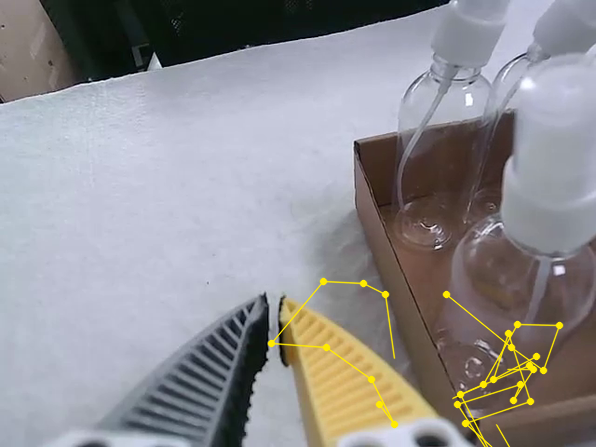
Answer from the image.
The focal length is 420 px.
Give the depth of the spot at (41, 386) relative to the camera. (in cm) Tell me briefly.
20.8 cm.
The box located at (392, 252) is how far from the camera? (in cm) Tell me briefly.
Maybe 18.4 cm.
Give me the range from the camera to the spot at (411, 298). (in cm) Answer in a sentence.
I'd say 17.0 cm.
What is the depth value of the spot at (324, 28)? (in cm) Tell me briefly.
Close to 52.5 cm.
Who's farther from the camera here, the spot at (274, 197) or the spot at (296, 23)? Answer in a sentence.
The spot at (296, 23) lies farther out.
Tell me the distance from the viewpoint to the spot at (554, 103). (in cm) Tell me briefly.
Somewhere near 8.2 cm.
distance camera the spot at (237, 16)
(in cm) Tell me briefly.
Estimated at 50.9 cm.
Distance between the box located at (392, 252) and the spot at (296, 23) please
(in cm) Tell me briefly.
Roughly 42.7 cm in a straight line.
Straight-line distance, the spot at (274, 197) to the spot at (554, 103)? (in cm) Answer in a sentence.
I get 20.9 cm.
